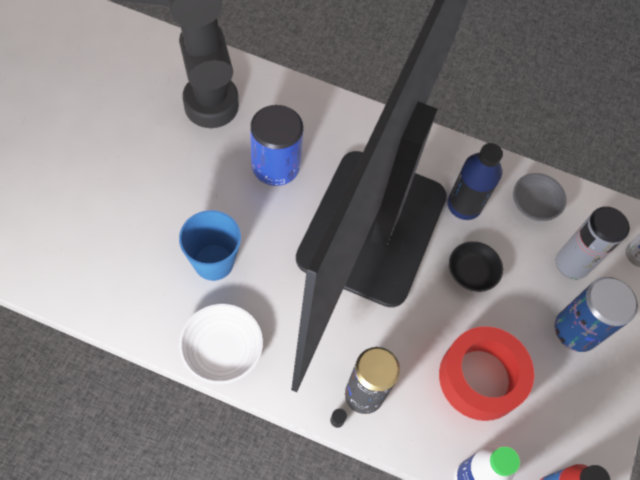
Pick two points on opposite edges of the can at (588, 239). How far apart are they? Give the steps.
Actual size ≈ 5.2 cm
Endpoints: (578, 229), (605, 256)
Size in pixels = sqrt((605 - 578)^2 + (256 - 229)^2) = 38 px
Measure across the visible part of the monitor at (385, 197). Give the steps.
Actual size ≈ 16.8 cm
Endpoints: (335, 173), (436, 222)
Size in pixels = sqrt((436 - 335)^2 + (222 - 173)^2) = 112 px
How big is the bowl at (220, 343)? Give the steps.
Actual size ≈ 10.6 cm
Endpoints: (192, 372), (249, 315)
Size in pixels = sqrt((249 - 192)^2 + (372 - 315)^2) = 81 px
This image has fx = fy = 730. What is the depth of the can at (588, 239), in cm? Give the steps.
Depth = focal length * actual size / size in pixels = 730 * 5.2 / 38 = 99.9 cm
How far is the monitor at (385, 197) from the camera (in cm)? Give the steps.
Depth = focal length * actual size / size in pixels = 730 * 16.8 / 112 = 109.5 cm
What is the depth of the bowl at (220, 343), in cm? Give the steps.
Depth = focal length * actual size / size in pixels = 730 * 10.6 / 81 = 95.5 cm
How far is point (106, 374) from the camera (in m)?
1.760
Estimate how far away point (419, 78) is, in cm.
74.8
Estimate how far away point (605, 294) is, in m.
0.925
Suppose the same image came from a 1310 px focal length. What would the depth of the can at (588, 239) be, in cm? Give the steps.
Depth = focal length * actual size / size in pixels = 1310 * 5.2 / 38 = 179.3 cm
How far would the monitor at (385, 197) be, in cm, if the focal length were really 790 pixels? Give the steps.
Depth = focal length * actual size / size in pixels = 790 * 16.8 / 112 = 118.5 cm
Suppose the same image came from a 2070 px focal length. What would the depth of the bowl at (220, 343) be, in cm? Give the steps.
Depth = focal length * actual size / size in pixels = 2070 * 10.6 / 81 = 270.9 cm
